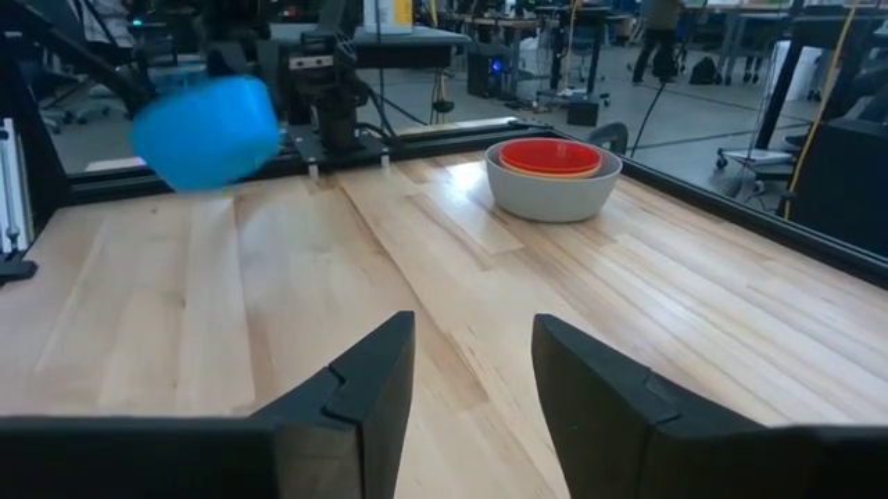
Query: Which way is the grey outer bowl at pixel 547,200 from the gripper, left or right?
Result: Right.
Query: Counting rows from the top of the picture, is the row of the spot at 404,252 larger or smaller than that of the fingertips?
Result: Smaller.
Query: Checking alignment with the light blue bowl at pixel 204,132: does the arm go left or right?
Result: Left.
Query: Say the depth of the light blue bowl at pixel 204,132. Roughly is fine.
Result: Roughly 34 centimeters.
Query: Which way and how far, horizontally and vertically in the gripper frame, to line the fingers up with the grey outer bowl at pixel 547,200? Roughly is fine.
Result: 11 centimeters to the right and 6 centimeters down.
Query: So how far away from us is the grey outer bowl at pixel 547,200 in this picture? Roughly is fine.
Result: Roughly 50 centimeters.
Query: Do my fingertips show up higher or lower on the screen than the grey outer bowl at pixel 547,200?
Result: Lower.
